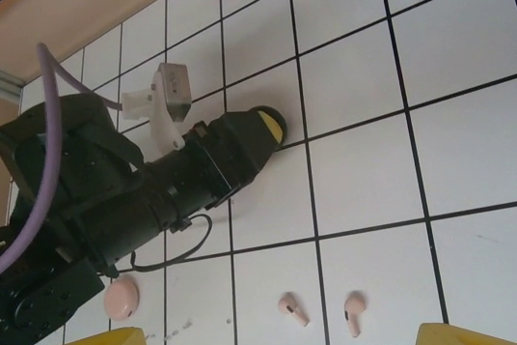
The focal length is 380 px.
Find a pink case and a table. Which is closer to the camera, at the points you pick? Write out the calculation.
Pink case: pixel (122, 298), depth ~ 46.1 cm
Table: pixel (484, 240), depth ~ 28.7 cm
Comparison: 28.7 < 46.1
Answer: table
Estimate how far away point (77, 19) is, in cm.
64.9
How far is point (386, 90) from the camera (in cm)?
35.2
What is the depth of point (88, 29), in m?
0.664
